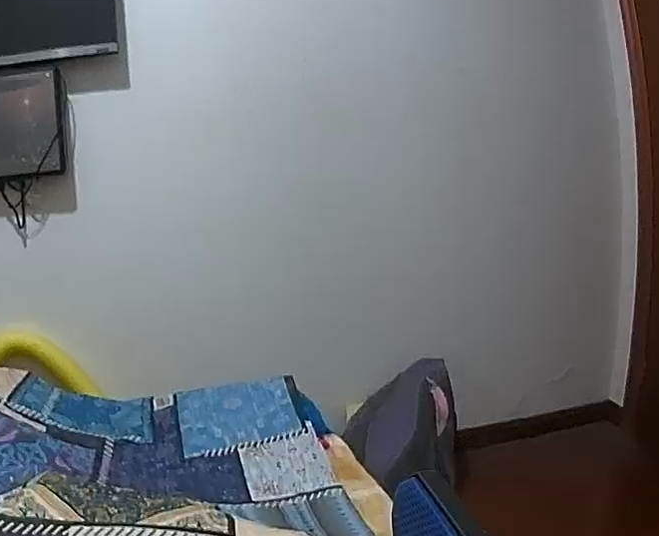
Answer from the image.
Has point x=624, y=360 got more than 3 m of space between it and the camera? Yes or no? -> No
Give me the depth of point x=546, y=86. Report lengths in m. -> Point x=546, y=86 sits about 1.96 m away.
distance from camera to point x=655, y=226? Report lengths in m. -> Approximately 1.96 m.
